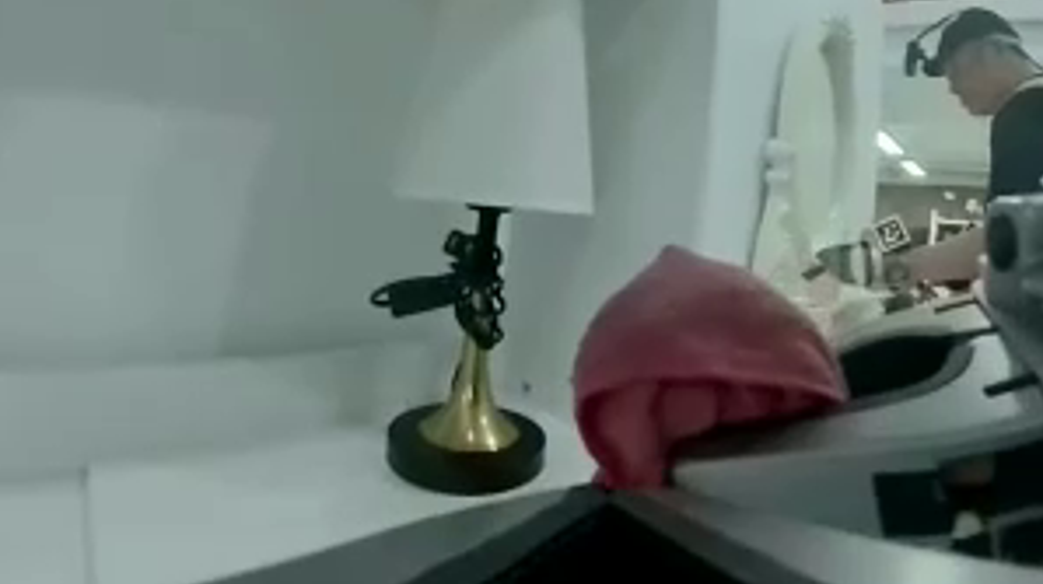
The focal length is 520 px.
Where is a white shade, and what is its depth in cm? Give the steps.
Position in the image: (502, 113)
Edges: (418, 90), (586, 90)
Span in the image = 586 - 418 = 168 px
Physical span: about 12.0 cm
Distance = focal length * physical span / span in the image = 520 * 12.0 / 168 = 37.1 cm
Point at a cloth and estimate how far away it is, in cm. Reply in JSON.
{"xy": [694, 351], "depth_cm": 13.1}
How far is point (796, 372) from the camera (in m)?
0.13
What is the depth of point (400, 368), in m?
0.49
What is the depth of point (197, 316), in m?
0.37
